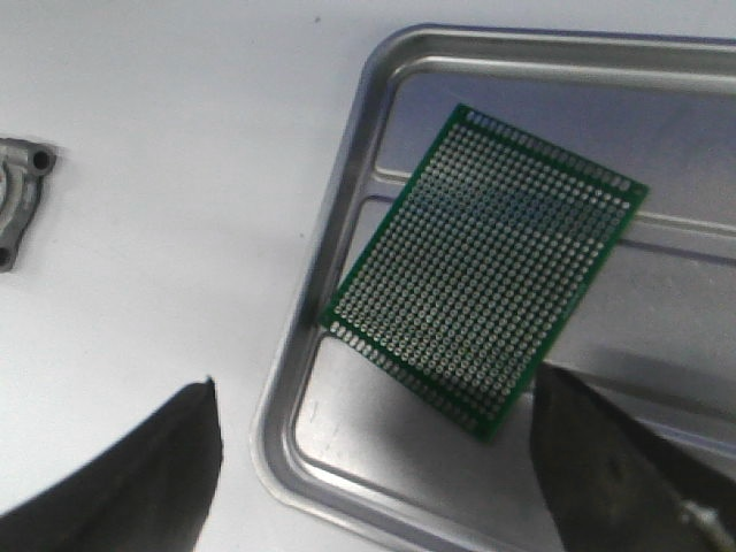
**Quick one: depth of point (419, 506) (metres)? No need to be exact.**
Estimated at 0.15 metres.

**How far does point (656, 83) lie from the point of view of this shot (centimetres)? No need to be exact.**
Estimated at 16 centimetres.

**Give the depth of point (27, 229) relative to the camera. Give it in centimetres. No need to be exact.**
23 centimetres from the camera.

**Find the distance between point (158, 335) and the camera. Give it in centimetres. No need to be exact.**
20 centimetres from the camera.

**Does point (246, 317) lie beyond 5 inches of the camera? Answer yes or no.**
yes

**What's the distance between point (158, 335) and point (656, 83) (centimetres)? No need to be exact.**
Around 17 centimetres.

